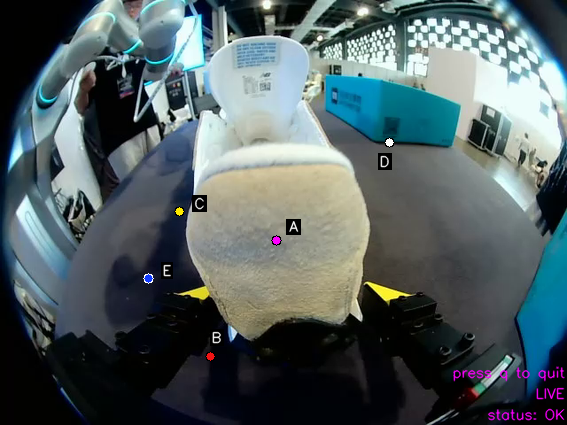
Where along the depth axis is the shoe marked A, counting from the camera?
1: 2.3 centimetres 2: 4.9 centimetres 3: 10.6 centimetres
2
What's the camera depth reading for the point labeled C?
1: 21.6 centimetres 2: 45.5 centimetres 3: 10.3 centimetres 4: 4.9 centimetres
1
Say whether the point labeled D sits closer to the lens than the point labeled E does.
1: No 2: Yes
1
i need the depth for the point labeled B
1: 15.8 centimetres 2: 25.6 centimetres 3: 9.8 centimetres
3
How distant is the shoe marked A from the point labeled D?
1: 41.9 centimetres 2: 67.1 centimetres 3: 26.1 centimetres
1
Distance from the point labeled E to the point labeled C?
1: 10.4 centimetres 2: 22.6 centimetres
1
